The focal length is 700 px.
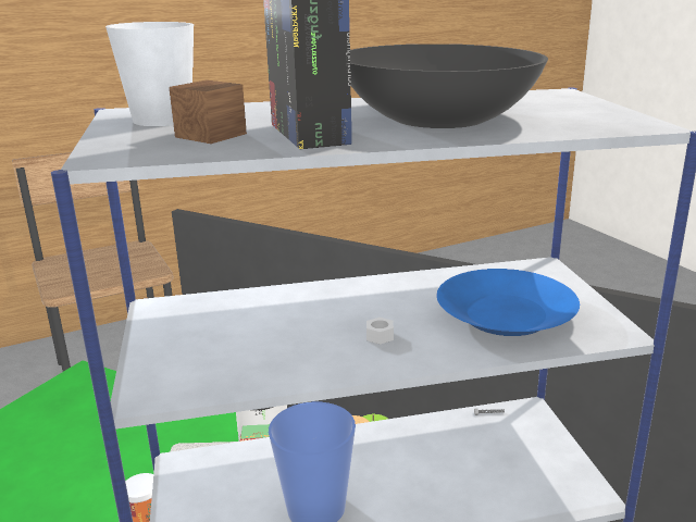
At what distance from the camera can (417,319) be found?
711 mm

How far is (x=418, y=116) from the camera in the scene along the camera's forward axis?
57.4 centimetres

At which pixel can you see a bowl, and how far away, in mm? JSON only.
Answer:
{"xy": [443, 88], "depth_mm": 539}

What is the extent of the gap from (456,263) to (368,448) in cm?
55.9

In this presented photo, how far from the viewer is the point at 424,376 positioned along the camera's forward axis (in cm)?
61.3

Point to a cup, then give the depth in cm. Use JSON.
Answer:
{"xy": [152, 65], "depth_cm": 58.9}

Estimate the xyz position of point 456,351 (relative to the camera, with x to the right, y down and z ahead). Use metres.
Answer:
(0.101, 0.084, 0.650)

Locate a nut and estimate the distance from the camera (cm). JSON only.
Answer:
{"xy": [380, 331], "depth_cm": 66.2}

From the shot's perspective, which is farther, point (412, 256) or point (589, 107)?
point (412, 256)

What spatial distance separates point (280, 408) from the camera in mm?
1044

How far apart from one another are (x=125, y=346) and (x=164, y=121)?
0.216 m

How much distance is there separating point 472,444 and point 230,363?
1.146 feet

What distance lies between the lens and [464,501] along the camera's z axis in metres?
0.754

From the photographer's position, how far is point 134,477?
3.044 feet

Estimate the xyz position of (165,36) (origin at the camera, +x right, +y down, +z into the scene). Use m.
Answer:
(-0.147, -0.182, 0.582)

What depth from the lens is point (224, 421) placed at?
1258 mm

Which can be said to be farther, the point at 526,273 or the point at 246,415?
the point at 246,415

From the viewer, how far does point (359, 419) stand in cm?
102.9

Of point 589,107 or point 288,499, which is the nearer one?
point 589,107

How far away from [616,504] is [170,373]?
48.5 cm
